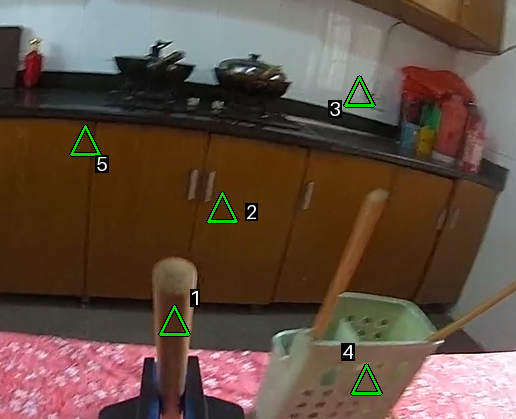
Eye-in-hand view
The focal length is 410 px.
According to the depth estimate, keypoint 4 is 0.30 meters from the camera.
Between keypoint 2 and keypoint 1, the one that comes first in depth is keypoint 1.
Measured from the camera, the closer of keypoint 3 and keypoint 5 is keypoint 5.
